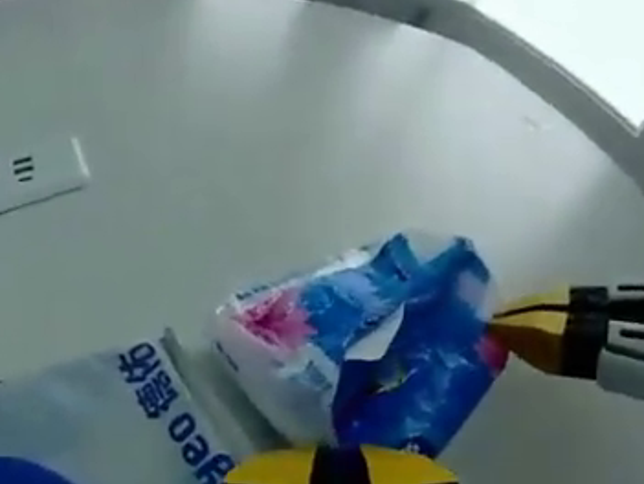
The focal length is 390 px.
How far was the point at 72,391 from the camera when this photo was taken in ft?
0.413

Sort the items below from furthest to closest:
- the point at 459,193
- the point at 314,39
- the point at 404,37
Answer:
the point at 404,37 > the point at 314,39 > the point at 459,193

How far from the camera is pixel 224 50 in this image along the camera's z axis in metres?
0.371

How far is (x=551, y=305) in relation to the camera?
0.562 ft

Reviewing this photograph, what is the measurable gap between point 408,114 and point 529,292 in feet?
0.722

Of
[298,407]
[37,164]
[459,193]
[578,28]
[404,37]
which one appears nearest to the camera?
[298,407]

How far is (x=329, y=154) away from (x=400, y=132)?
97 millimetres

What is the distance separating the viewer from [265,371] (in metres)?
0.119

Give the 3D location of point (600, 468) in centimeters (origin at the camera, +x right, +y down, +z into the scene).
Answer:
(16.5, 13.6, 15.9)

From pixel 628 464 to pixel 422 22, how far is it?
229.8cm

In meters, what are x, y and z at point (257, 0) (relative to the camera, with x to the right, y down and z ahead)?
(-0.116, -0.401, 0.555)

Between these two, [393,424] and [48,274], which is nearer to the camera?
[393,424]

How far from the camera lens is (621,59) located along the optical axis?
48.80 inches

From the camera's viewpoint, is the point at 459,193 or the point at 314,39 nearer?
the point at 459,193

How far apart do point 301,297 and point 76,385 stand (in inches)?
4.01

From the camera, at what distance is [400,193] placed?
27.7 centimetres

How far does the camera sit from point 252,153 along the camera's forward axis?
0.259 meters

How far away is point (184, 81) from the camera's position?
304mm

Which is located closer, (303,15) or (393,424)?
(393,424)

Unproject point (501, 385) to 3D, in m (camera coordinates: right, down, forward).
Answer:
(0.097, 0.078, 0.186)

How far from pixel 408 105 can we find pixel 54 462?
0.421 meters

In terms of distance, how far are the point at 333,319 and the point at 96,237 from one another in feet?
0.442

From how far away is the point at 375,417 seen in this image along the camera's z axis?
0.129 metres
